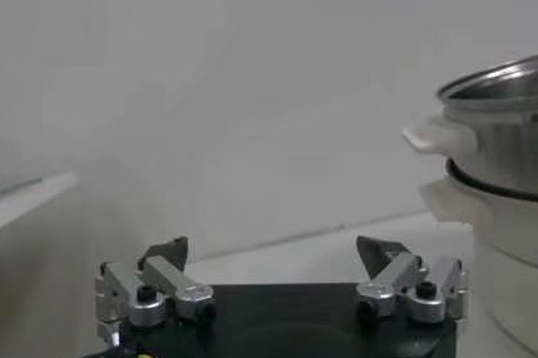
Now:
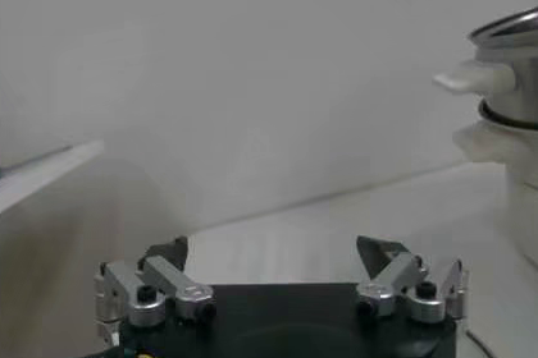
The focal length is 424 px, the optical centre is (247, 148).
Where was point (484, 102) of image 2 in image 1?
[451, 159]
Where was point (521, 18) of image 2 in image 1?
[489, 75]
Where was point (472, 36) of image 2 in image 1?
[440, 92]
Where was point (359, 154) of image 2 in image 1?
[334, 195]
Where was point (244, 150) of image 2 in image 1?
[219, 187]
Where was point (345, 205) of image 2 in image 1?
[318, 247]
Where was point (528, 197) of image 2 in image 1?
[492, 257]
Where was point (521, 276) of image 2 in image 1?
[486, 336]
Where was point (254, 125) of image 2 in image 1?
[230, 163]
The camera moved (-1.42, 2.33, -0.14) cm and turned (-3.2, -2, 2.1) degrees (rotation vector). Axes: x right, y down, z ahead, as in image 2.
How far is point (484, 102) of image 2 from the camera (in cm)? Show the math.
Match in image 1: (451, 159)
Lens distortion: small
Corrected for the turn = (451, 159) rotated by (3.2, 2, -2.1) degrees = (470, 127)
Disparity in y = 127 - 102 = 25 px
Pixels from centre = 127 - 148 = -21 px
Depth = (focal length × move down - pixels from centre × move ahead) / disparity = (424 × 2.33 - (-21) × (-0.14)) / 25 = (987.92 - 2.94) / 25 = 984.98 / 25 = 39.4 cm
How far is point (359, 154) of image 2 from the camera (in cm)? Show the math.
Match in image 1: (334, 195)
Lens distortion: small
Corrected for the turn = (334, 195) rotated by (3.2, 2, -2.1) degrees = (350, 168)
Disparity in y = 168 - 154 = 14 px
Pixels from centre = 168 - 148 = 20 px
Depth = (focal length × move down - pixels from centre × move ahead) / disparity = (424 × 2.33 - 20 × (-0.14)) / 14 = (987.92 - (-2.8)) / 14 = 990.72 / 14 = 70.8 cm
